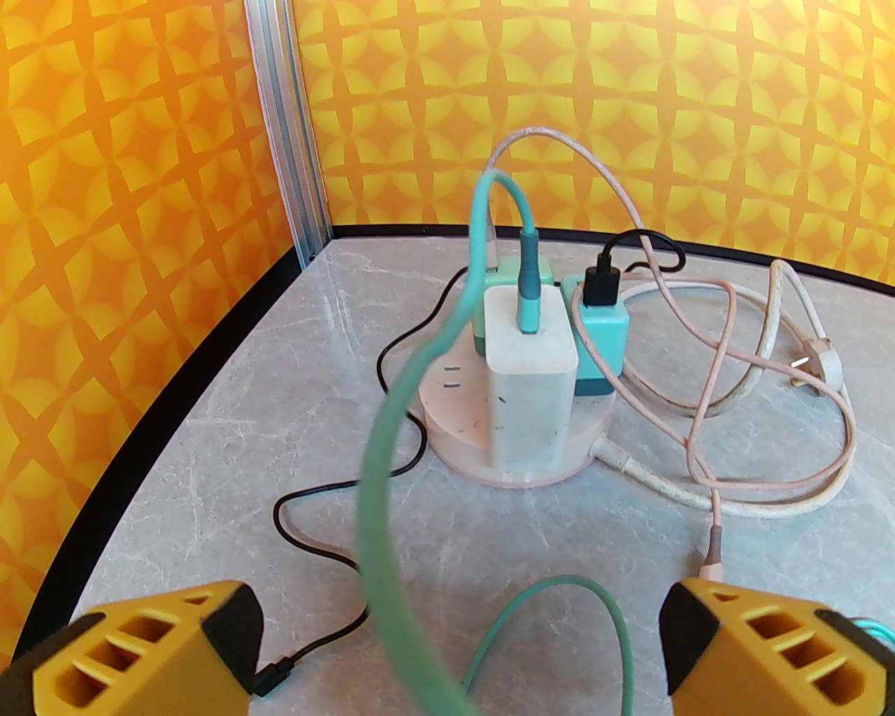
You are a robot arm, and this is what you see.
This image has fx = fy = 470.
### To reach the loose plug seen at (818, 360), which way would the white charger plug seen at (528, 377) need to slide across the image, right or left?
right

### Should the gripper move right or left so that it ends up farther from the round pale pink socket seen at (463, 446)?
left

### Does the gripper undershoot the round pale pink socket seen at (463, 446) with its fingertips when it advances 24 centimeters in its pointing direction? Answer yes or no.
no

